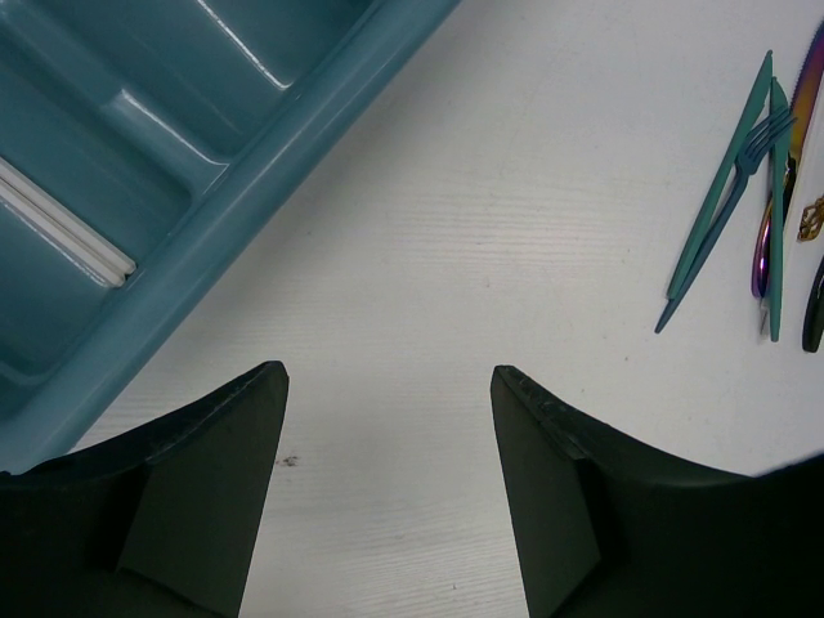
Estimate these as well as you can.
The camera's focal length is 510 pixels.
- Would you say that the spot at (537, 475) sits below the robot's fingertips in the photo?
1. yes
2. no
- 1.
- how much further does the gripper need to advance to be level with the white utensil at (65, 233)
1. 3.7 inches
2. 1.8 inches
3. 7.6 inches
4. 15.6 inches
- 1.
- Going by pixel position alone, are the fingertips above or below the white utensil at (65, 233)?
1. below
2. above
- 1.
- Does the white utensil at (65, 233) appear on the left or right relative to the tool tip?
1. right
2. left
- 2.
